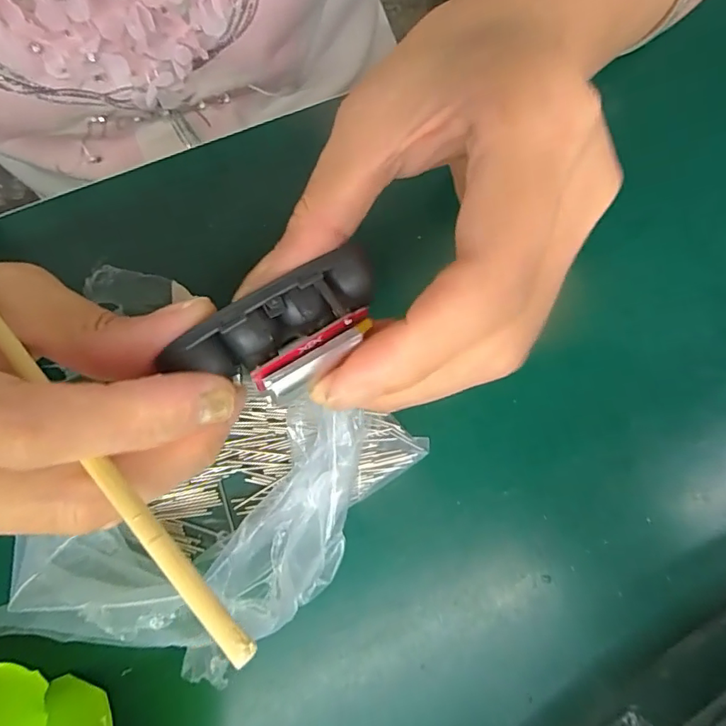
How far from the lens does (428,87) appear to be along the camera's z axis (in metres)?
0.122

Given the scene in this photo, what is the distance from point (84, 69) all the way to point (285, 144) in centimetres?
9.0

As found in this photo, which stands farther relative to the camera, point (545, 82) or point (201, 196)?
point (201, 196)

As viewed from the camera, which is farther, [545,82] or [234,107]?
[234,107]

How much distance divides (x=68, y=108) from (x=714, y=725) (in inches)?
12.64

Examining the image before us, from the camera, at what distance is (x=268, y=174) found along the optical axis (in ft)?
0.824

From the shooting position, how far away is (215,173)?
24.7cm

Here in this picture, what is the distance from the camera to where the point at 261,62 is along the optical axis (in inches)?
9.32

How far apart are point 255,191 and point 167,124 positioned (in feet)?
0.238

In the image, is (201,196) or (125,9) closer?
(125,9)

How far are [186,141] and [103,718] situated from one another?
280 mm

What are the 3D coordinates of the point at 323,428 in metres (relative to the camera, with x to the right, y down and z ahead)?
(-0.013, 0.021, 0.154)

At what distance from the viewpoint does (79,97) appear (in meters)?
0.214

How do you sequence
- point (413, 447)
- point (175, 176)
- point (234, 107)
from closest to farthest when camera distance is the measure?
1. point (413, 447)
2. point (175, 176)
3. point (234, 107)

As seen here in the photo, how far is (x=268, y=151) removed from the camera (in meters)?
0.249

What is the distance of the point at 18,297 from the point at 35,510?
0.057 metres

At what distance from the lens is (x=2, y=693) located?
13.5cm

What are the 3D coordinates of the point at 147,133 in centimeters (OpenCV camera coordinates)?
(-11.9, -12.7, 26.7)

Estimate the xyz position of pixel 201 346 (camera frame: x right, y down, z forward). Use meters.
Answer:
(-0.041, -0.004, 0.123)

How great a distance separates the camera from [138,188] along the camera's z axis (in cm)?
23.6

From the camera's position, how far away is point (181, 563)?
0.327 feet

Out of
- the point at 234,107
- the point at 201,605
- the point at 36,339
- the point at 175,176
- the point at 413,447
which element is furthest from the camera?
the point at 234,107

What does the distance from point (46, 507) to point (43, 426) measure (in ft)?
0.071
